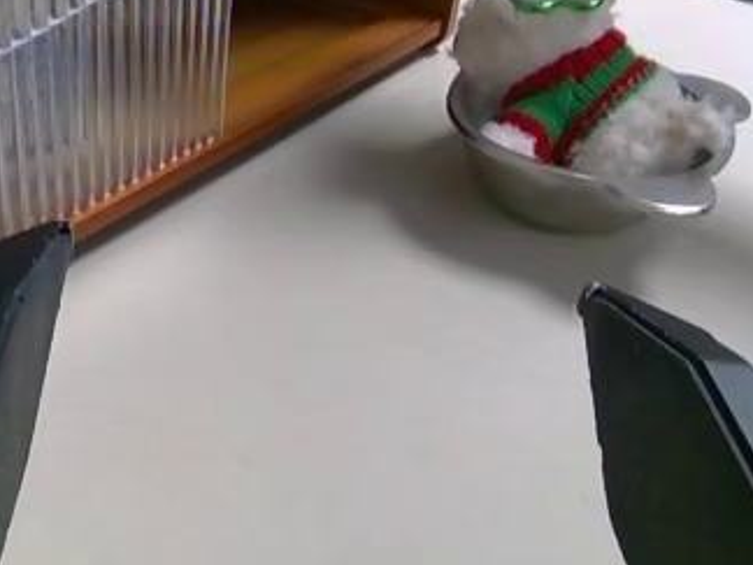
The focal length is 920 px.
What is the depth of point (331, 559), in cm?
24.2
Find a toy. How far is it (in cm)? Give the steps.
Location: (586, 105)
Opposite edges: (500, 145), (617, 29)
Apparent size = sqrt((617 - 500)^2 + (145 - 29)^2) = 165 px
Physical size: about 6.9 cm
Depth = focal length * physical size / apparent size = 920 * 6.9 / 165 = 38.5 cm
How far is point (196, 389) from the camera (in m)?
0.290
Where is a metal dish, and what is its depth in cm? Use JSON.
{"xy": [549, 198], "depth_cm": 37.2}
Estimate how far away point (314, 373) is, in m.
0.302
